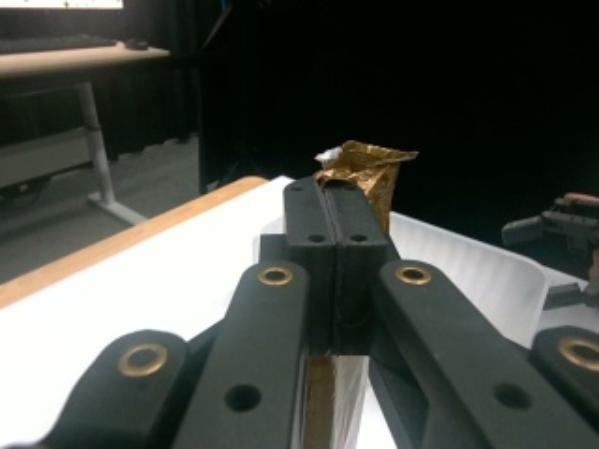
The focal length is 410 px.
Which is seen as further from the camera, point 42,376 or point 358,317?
point 42,376

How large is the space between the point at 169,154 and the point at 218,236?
7.516 feet

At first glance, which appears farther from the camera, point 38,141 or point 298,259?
point 38,141

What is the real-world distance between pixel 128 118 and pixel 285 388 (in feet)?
8.832

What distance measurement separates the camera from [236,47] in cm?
145.1

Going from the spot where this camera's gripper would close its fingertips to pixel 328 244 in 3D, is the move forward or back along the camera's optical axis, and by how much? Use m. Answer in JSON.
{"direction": "back", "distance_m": 0.022}

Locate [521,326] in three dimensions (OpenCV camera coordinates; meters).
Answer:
(0.192, 0.089, 0.353)

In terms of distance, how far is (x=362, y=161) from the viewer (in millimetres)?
140

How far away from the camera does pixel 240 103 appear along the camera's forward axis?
1564 millimetres

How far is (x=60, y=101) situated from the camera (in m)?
1.947

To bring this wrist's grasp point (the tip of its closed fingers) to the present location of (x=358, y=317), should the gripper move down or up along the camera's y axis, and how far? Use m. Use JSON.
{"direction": "down", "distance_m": 0.025}

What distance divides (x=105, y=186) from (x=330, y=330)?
2024 mm

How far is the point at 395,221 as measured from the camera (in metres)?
0.410

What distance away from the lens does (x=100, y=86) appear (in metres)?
2.233

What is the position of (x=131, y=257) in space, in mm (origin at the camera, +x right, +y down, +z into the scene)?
(-205, 40, 492)

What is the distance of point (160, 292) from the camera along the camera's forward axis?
438mm

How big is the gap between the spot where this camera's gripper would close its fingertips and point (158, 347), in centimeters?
5.9

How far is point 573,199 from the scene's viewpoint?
1.394 ft

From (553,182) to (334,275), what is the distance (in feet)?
4.163

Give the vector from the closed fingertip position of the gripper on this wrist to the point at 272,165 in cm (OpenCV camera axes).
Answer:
(-12.2, -25.2, 166.5)

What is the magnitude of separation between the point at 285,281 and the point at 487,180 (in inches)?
51.62

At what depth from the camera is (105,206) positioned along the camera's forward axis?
75.10 inches

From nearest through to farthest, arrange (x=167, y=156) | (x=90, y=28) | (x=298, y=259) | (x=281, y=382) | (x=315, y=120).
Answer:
(x=281, y=382), (x=298, y=259), (x=315, y=120), (x=90, y=28), (x=167, y=156)

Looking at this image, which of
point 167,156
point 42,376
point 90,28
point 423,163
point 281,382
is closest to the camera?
point 281,382

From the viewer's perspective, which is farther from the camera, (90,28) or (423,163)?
(90,28)

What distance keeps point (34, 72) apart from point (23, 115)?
38.42 inches

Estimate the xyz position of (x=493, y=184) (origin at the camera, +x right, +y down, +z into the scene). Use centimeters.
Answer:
(58.8, -12.2, 123.9)
